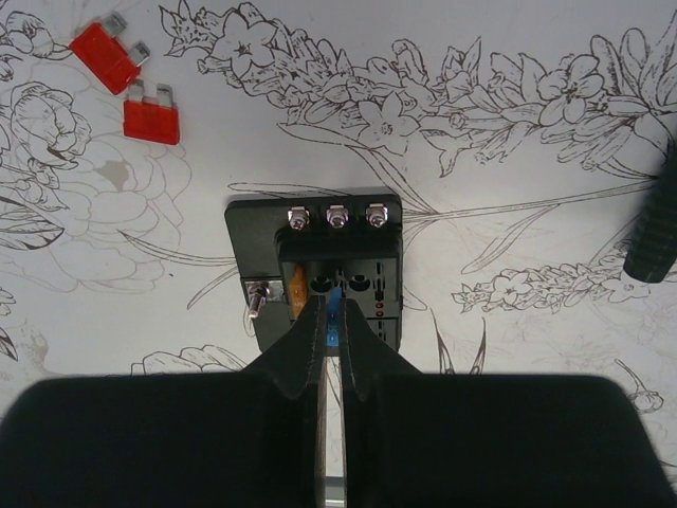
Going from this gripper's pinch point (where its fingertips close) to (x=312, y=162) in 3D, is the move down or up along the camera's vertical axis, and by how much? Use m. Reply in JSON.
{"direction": "up", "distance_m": 0.053}

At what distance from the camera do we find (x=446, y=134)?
0.148m

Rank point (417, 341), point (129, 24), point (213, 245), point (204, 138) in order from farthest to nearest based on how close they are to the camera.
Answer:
1. point (417, 341)
2. point (213, 245)
3. point (204, 138)
4. point (129, 24)

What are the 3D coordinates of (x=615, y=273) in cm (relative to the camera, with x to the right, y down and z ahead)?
(12.1, 0.8, 17.9)

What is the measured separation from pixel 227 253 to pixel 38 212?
8.1 centimetres

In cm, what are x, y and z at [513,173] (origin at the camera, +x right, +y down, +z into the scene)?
(6.6, -3.1, 15.5)

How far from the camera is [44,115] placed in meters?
0.150

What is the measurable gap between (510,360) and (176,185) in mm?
181

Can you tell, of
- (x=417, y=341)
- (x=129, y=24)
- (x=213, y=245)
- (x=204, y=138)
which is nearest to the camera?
(x=129, y=24)

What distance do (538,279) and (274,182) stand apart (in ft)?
0.402

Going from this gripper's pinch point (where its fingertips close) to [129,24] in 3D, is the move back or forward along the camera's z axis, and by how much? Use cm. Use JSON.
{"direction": "back", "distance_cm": 1.8}

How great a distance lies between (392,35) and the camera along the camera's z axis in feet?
0.427

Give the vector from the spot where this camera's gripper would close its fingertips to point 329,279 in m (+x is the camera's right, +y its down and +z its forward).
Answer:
(0.003, -0.008, 0.013)

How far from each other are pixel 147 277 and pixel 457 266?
0.141 meters

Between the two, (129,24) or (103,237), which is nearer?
(129,24)

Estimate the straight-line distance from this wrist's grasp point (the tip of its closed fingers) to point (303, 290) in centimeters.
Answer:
1.5

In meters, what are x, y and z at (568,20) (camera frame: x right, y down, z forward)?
(0.070, -0.072, 0.126)

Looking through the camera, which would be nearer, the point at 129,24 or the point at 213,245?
the point at 129,24

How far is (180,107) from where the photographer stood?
0.479ft

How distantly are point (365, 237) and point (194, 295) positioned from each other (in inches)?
3.59

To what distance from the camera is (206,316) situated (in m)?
0.205

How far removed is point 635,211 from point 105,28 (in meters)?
0.202

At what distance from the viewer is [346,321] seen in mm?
115

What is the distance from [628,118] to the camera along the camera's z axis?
0.141 metres

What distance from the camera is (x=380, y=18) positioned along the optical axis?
0.128 m

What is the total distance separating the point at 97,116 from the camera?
0.149 m
